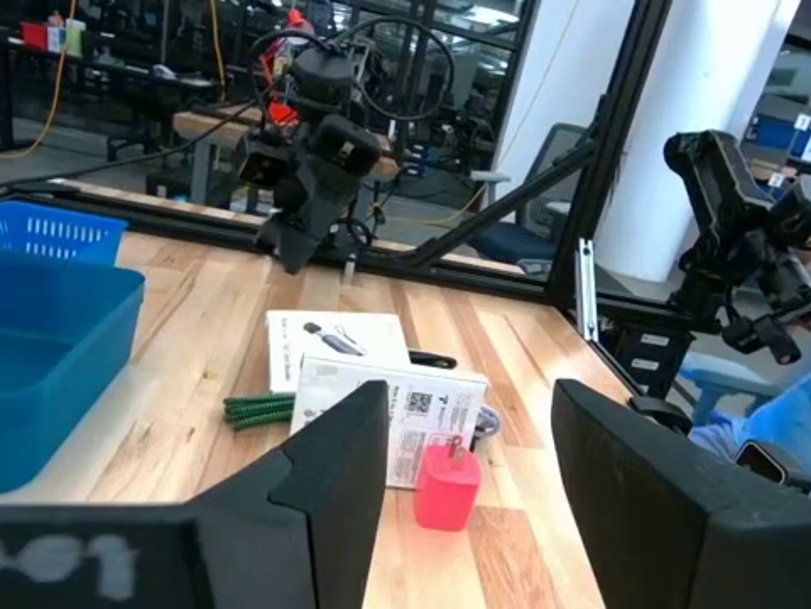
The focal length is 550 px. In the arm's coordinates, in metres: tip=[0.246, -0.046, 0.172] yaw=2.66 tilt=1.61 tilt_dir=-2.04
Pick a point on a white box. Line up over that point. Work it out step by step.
White box: pixel (435, 396)
Spot straight below the gripper: below the picture
Error right in the picture ~ 0.018 m
Error up in the picture ~ 0.201 m
Picture right, in the arm's axes = (cos(yaw), sin(yaw)) = (cos(2.66), sin(2.66)) = (-0.886, 0.463)
Picture up, in the arm's axes = (-sin(yaw), cos(yaw)) = (-0.463, -0.886)
Move = error right * picture right + error up * picture up = 0.018 * (-0.886, 0.463) + 0.201 * (-0.463, -0.886) = (-0.109, -0.170) m
New position = tip + move = (0.246, -0.046) + (-0.109, -0.170) = (0.137, -0.216) m
Distance to move = sqrt((-0.109)**2 + (-0.170)**2) = 0.202 m
Already lined up (within 0.02 m)? 0.202 >= 0.02, so no
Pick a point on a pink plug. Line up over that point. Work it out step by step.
Pink plug: pixel (450, 476)
Spot straight below the gripper: below the picture
Error right in the picture ~ 0.036 m
Error up in the picture ~ 0.179 m
Picture right, in the arm's axes = (cos(yaw), sin(yaw)) = (cos(2.66), sin(2.66)) = (-0.886, 0.463)
Picture up, in the arm's axes = (-sin(yaw), cos(yaw)) = (-0.463, -0.886)
Move = error right * picture right + error up * picture up = 0.036 * (-0.886, 0.463) + 0.179 * (-0.463, -0.886) = (-0.115, -0.142) m
New position = tip + move = (0.246, -0.046) + (-0.115, -0.142) = (0.131, -0.188) m
Distance to move = sqrt((-0.115)**2 + (-0.142)**2) = 0.183 m
Already lined up (within 0.02 m)? 0.183 >= 0.02, so no
